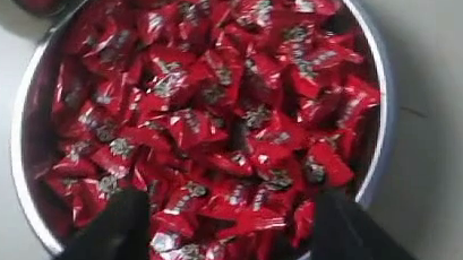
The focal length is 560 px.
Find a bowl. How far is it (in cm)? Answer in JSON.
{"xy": [31, 139], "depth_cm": 35.2}
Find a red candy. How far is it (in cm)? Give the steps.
Location: (207, 94)
Opposite edges: (53, 97), (359, 154)
Size in the image = √((359 − 53)² + (154 − 97)²) = 311 px
Real size ≈ 19.5 cm
Depth = focal length × real size / size in the image = 560 × 19.5 / 311 = 35.1 cm
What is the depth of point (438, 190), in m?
0.311
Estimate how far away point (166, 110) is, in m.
0.339
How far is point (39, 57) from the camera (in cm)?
36.7
